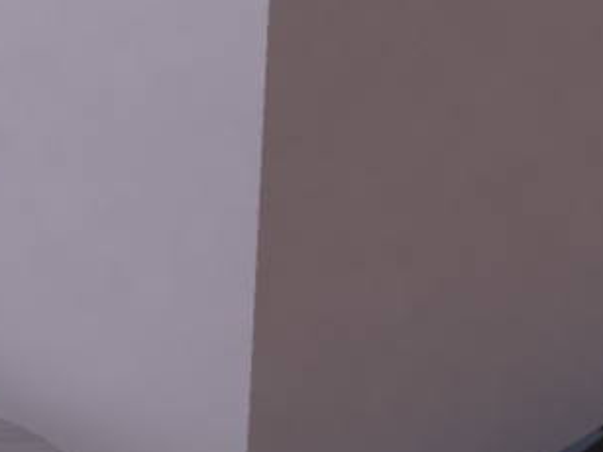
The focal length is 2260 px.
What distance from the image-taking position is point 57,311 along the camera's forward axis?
44.0cm

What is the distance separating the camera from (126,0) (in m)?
0.41

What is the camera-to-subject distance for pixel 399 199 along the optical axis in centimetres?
43.8

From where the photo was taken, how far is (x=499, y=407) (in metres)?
0.49

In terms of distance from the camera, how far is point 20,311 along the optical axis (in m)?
0.45

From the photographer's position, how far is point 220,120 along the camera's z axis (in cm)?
40.1
